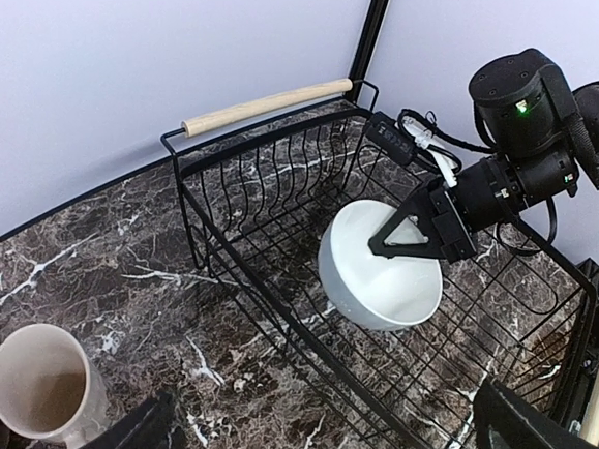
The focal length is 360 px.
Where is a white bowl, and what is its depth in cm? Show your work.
Position in the image: (383, 293)
Opposite edges: (333, 219), (419, 323)
Size in pixels = sqrt((419 - 333)^2 + (323 - 219)^2) = 135 px
True size: about 11.2 cm
Distance = focal length * true size / size in pixels = 360 * 11.2 / 135 = 29.9 cm
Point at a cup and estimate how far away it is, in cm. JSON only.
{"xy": [54, 401], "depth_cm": 24.0}
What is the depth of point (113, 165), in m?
0.518
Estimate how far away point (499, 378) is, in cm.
41.1
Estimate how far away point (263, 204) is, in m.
0.546
